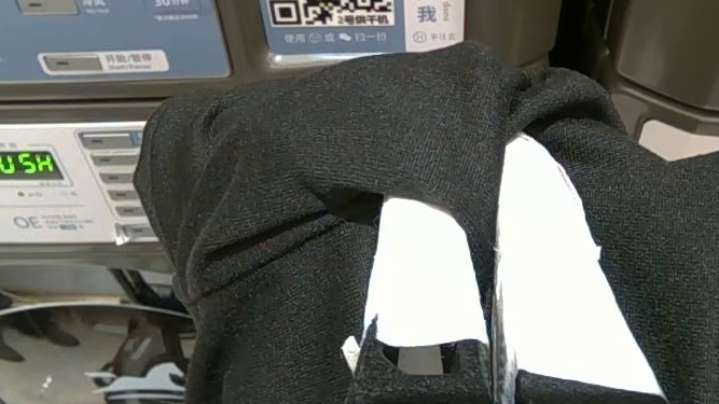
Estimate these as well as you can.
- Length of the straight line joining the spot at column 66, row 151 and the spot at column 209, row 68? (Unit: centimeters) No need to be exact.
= 11
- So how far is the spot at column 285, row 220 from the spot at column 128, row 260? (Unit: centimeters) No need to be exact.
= 39
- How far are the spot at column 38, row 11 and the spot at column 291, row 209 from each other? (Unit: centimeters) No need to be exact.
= 27
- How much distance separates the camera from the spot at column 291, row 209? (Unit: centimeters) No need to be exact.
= 14
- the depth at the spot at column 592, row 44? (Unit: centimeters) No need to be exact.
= 40
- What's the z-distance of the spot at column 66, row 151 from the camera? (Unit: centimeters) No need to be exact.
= 42
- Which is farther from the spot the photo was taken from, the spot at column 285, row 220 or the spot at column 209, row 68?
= spot at column 209, row 68
